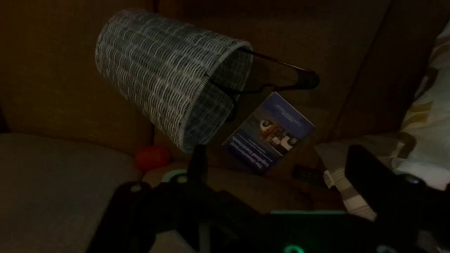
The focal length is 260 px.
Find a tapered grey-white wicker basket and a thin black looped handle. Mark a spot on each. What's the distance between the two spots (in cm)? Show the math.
Tapered grey-white wicker basket: pixel (172, 75), depth ~ 50.2 cm
Thin black looped handle: pixel (307, 79), depth ~ 60.7 cm
Offset across the image ~ 29.7 cm
Depth offset = 60.7 - 50.2 = 10.5 cm
Total distance = sqrt(offset across the image**2 + depth offset**2) = sqrt(29.7**2 + 10.5**2) = 31.5 cm
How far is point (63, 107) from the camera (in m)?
0.835
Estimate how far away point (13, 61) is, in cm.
80.8
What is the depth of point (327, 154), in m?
0.703
